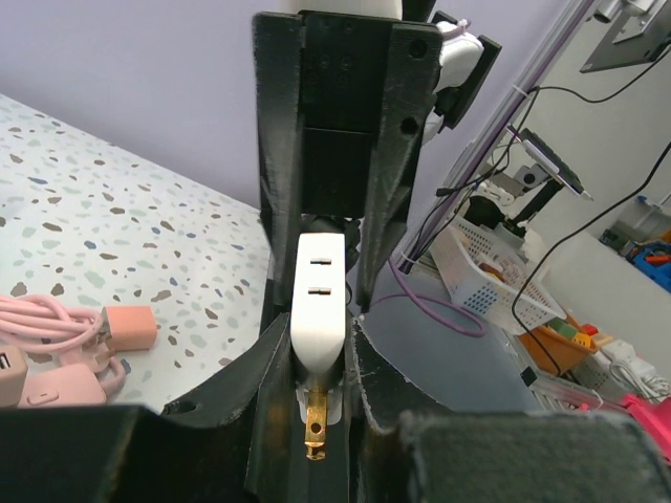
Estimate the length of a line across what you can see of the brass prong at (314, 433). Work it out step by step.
Real size ≈ 2.0 cm
Opposite edges: (314, 460), (316, 392)
Apparent size = sqrt((316 - 314)^2 + (460 - 392)^2) = 68 px
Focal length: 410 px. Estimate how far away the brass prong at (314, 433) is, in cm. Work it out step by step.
Depth = focal length * real size / apparent size = 410 * 2.0 / 68 = 12.1 cm
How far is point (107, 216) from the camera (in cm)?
54.5
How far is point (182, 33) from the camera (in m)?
0.672
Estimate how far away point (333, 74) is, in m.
0.186
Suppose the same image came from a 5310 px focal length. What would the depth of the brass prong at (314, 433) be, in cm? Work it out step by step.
Depth = focal length * real size / apparent size = 5310 * 2.0 / 68 = 156.2 cm
